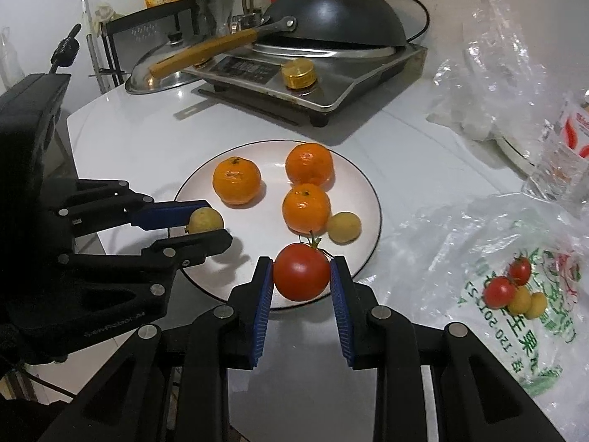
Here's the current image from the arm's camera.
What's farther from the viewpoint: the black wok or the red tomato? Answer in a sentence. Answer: It's the black wok.
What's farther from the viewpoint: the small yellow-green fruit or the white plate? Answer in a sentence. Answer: It's the white plate.
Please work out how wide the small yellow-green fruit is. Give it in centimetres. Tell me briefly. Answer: roughly 2.8cm
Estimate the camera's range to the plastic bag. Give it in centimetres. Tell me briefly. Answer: Roughly 15.7cm from the viewpoint.
